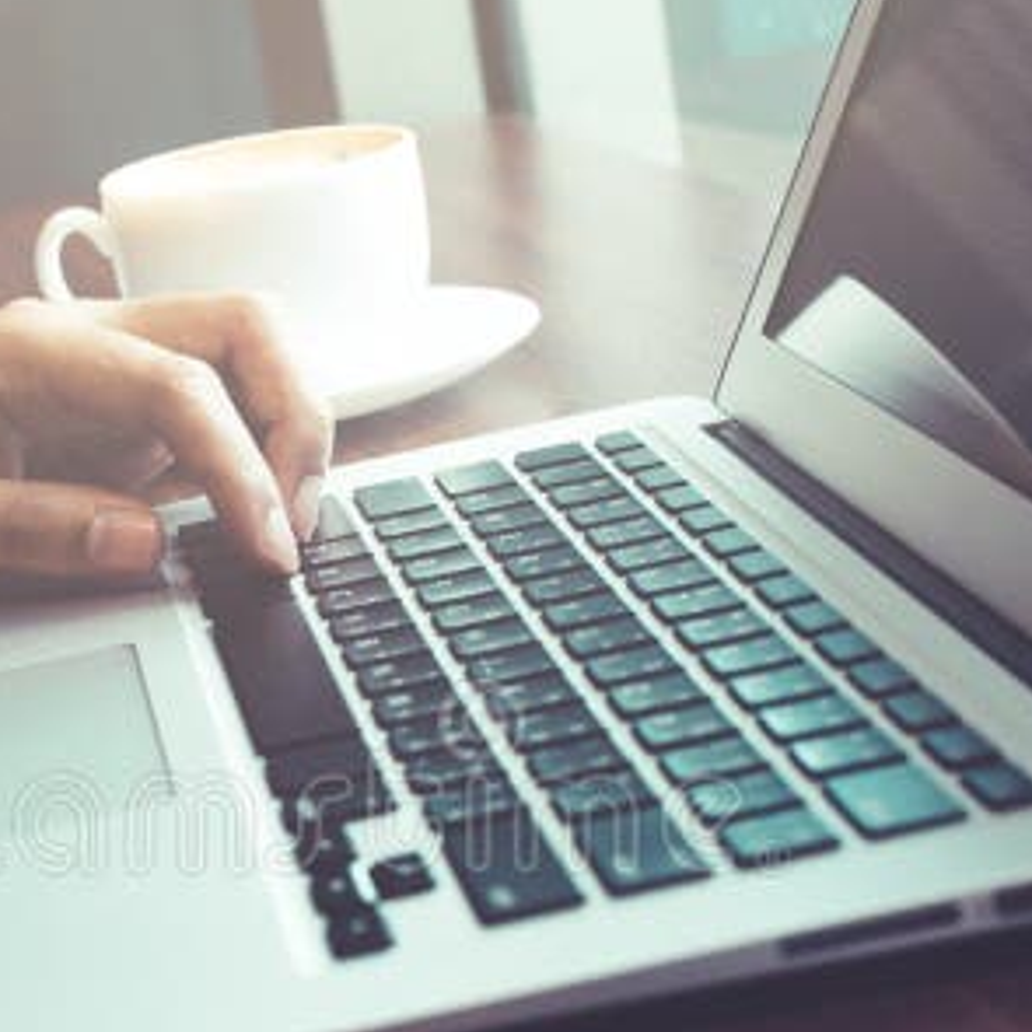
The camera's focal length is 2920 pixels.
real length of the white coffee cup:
8.9 cm
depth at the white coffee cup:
66.6 cm
